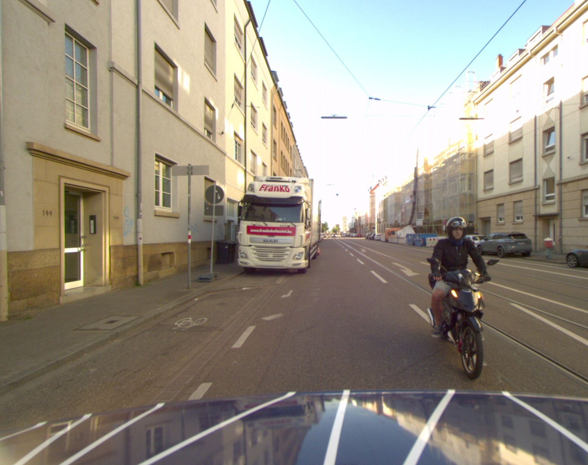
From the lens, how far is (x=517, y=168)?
21745 mm

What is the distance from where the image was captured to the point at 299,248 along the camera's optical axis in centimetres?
1100

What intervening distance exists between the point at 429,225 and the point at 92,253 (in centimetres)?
3717

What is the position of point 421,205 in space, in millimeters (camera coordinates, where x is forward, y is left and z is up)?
(40860, -18057, 3748)

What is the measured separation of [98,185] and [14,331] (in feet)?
11.4

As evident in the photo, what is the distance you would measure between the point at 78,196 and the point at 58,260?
4.91 feet

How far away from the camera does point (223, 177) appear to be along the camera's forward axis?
642 inches

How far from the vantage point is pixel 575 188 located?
51.9 feet

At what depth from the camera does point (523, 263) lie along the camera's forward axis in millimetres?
14687

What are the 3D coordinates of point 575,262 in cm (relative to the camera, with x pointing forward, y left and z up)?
(1178, -1258, -133)

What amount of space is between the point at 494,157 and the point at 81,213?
94.7 ft

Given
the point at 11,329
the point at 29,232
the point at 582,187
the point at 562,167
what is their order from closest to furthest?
the point at 11,329 < the point at 29,232 < the point at 582,187 < the point at 562,167

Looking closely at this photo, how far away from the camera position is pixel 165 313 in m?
6.80

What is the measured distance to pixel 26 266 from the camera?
6.31 m

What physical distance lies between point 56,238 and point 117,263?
180cm

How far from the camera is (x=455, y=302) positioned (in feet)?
11.0

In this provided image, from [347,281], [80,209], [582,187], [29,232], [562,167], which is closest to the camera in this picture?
[29,232]

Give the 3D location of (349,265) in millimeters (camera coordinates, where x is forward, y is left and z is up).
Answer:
(15206, -2925, -1632)

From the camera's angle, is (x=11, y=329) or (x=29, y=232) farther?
(x=29, y=232)

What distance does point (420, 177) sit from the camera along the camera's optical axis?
135ft

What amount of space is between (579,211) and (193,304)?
67.9ft

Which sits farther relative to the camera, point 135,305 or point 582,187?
point 582,187
